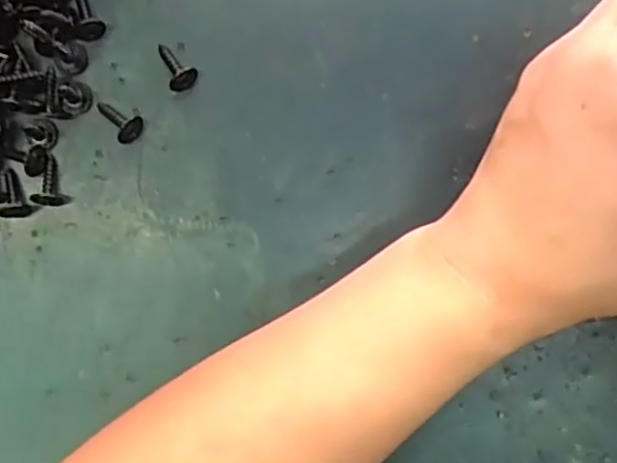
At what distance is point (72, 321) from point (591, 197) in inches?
8.13

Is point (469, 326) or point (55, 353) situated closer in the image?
point (469, 326)

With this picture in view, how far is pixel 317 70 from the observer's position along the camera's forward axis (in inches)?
11.14

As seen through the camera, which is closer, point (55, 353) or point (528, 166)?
point (528, 166)

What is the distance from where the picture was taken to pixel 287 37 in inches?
11.01

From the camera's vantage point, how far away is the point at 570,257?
0.207 m

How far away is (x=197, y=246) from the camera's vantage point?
281 millimetres

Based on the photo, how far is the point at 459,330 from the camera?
0.707 ft

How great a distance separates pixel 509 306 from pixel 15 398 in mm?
203

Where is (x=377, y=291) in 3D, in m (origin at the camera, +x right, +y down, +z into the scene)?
(0.024, 0.021, 0.231)

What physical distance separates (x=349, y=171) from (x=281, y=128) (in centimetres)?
3.5

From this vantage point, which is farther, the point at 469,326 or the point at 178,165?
the point at 178,165

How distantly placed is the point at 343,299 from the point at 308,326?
0.016m

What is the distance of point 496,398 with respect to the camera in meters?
0.295

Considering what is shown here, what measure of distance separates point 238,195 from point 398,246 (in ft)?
0.252

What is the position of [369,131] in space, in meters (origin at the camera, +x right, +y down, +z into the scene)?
(0.026, -0.043, 0.286)

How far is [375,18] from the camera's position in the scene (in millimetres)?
284

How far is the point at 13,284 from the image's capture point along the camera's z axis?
0.908 feet

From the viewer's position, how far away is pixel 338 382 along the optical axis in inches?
8.40

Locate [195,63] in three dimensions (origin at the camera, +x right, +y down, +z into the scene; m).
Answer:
(-0.048, -0.071, 0.277)

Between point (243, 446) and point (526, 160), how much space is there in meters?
0.129
